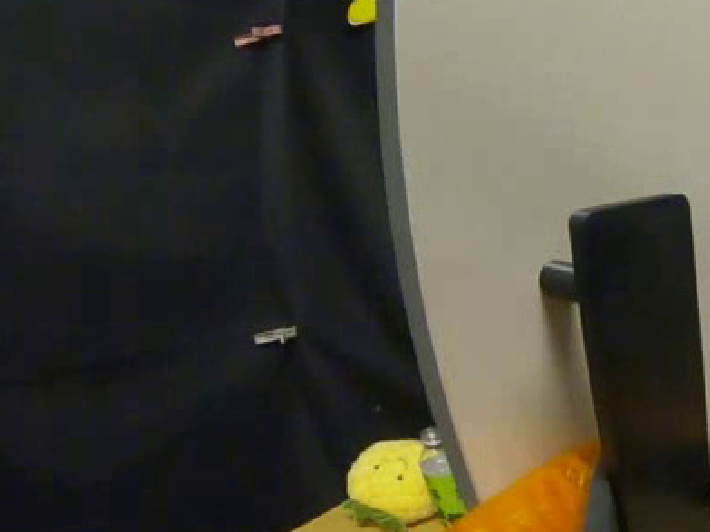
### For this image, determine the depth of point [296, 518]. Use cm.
Close to 114.5 cm.

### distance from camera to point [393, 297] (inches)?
The depth is 42.2 in.

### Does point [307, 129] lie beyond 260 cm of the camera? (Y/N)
N

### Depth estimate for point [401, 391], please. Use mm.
I'd say 1134 mm.

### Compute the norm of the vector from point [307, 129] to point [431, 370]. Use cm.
104.0 cm

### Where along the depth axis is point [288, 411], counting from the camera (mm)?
It's about 1173 mm away.

